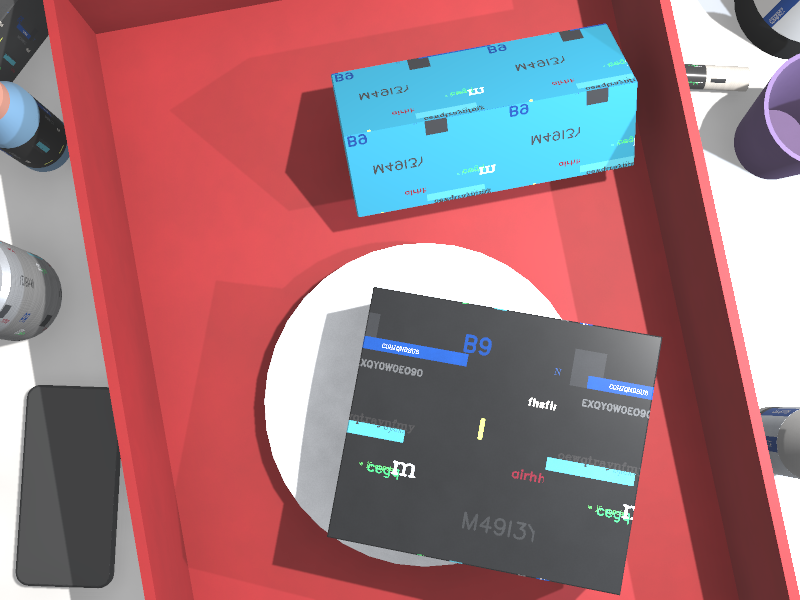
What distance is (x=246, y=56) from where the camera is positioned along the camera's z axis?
0.854 metres

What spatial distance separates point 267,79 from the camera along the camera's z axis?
85.2 cm

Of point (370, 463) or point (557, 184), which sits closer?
point (370, 463)

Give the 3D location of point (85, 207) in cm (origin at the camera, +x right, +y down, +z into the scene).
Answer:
(-20.0, -5.9, 72.5)

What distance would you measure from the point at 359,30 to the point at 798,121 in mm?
336

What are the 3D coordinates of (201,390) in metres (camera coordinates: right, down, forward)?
(-0.145, 0.066, 0.832)

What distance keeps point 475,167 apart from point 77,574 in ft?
1.327

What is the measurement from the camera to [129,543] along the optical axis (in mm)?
825

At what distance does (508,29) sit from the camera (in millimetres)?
857

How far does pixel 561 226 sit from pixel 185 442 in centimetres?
31.9

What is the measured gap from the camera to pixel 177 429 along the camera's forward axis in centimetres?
82.9

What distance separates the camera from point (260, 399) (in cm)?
83.2

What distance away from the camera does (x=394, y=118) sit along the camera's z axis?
75.3 centimetres

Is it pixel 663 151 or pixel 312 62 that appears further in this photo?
pixel 312 62

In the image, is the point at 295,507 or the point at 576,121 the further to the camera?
the point at 295,507

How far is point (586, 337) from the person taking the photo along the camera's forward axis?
728 millimetres

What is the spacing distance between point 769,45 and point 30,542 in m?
0.652
